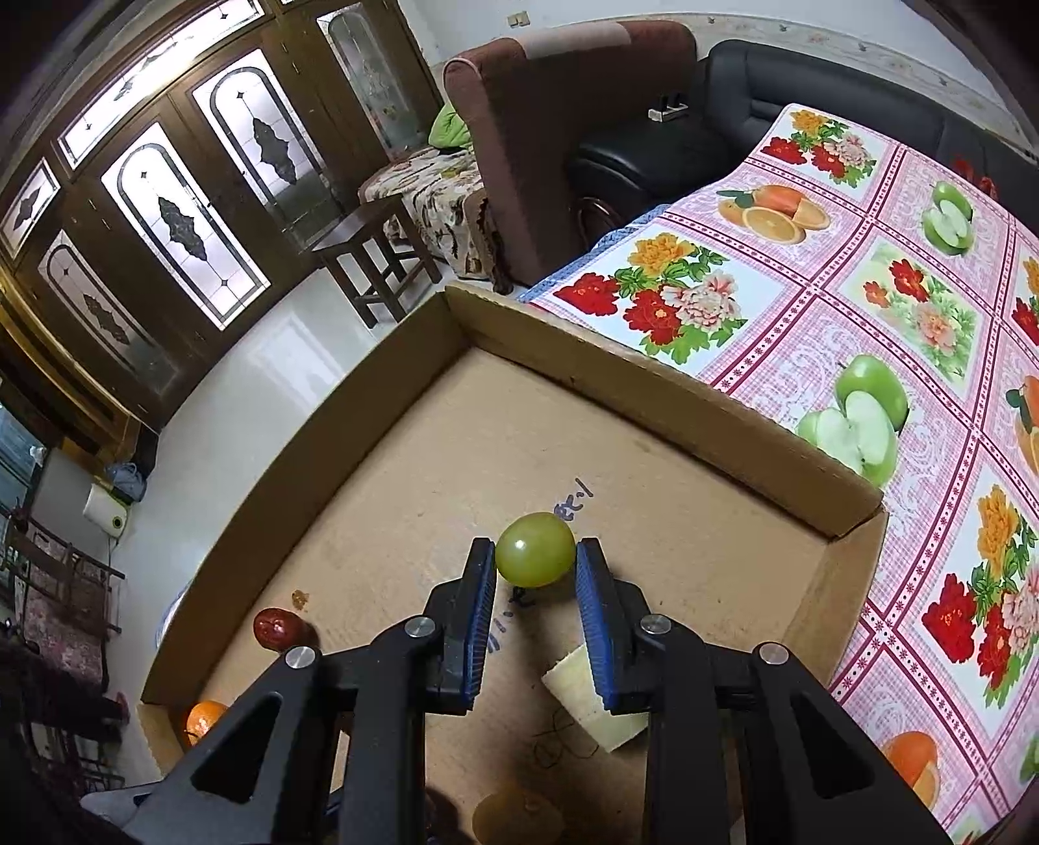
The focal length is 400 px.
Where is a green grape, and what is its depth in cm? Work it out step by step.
Position in the image: (536, 550)
Edge pixels: (518, 518), (550, 582)
Size in the image = √((550 − 518)² + (582 − 518)²) = 72 px
Actual size ≈ 2.2 cm
Distance from the camera = focal length × actual size / size in the image = 400 × 2.2 / 72 = 12.2 cm
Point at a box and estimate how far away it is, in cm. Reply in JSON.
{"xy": [488, 412], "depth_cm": 17.9}
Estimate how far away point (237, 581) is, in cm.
15.0
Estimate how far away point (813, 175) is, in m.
0.197
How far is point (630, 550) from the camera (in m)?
0.135
